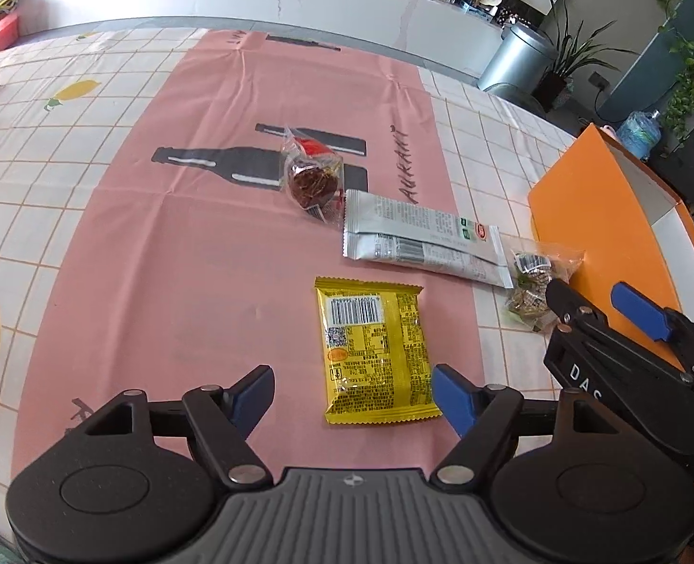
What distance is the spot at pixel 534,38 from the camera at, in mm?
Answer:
The camera sees the spot at pixel 534,38 at a depth of 1121 millimetres.
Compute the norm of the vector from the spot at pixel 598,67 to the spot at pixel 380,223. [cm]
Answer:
Straight-line distance, the spot at pixel 598,67 to the spot at pixel 380,223: 245 centimetres.
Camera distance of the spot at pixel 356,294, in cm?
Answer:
The camera is separated from the spot at pixel 356,294 by 22 centimetres.
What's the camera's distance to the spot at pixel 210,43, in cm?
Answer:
Relative to the camera, the spot at pixel 210,43 sits at a depth of 34 centimetres.
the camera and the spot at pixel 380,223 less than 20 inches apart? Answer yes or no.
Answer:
Yes
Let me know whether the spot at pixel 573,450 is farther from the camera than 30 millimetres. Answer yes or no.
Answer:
Yes
